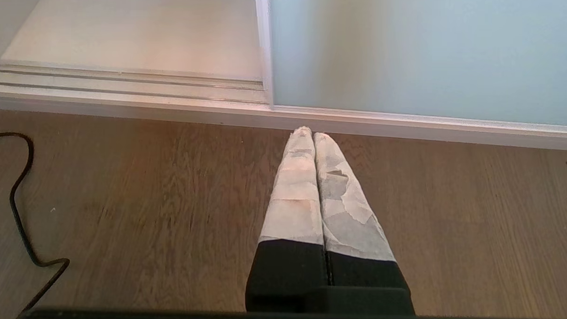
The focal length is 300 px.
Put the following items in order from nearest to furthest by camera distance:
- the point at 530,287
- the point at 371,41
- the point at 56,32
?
the point at 371,41 → the point at 530,287 → the point at 56,32

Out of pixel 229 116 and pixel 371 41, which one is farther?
pixel 229 116

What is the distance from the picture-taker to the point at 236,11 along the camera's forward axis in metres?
0.923

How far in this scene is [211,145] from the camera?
2.685 feet

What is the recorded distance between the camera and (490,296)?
0.687m

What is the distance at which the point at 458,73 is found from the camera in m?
0.613

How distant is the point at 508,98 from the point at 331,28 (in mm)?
456

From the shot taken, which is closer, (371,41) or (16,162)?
(371,41)

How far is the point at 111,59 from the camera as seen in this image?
84.2cm

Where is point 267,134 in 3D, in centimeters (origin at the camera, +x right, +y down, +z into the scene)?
(-4.4, -6.9, 83.5)

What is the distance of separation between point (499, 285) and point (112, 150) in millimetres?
1015

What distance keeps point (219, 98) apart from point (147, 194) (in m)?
0.305

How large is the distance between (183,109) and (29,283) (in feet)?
1.718

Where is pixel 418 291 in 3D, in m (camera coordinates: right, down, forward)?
(0.307, 0.299, 0.686)

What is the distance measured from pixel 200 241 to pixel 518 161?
0.867 m

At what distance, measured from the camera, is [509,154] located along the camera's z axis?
0.829m

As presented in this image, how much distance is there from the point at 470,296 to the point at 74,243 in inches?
36.42

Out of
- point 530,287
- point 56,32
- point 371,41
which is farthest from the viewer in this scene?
point 56,32

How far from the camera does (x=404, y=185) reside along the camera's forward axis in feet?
2.577

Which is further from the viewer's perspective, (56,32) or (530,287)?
(56,32)

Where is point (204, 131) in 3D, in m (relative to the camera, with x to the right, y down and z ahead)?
(-0.219, -0.078, 0.836)

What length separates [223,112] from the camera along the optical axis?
0.798 meters

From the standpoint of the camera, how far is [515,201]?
0.781 meters
